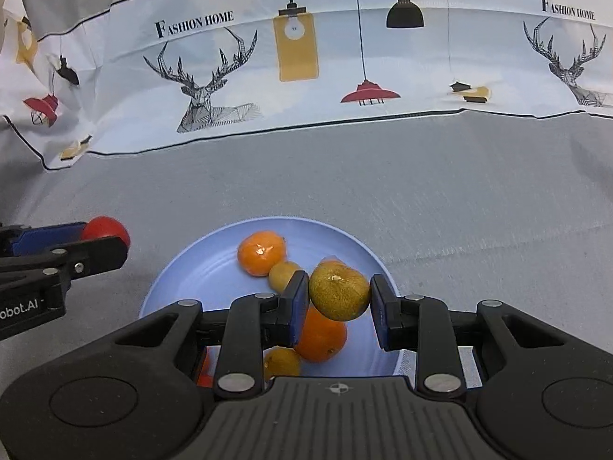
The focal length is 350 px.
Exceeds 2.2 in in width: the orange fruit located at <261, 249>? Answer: Nope.
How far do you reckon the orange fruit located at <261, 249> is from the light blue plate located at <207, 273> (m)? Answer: 0.058 m.
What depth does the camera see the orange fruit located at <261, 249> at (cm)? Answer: 26.8 cm.
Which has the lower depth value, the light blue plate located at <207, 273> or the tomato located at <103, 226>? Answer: The tomato.
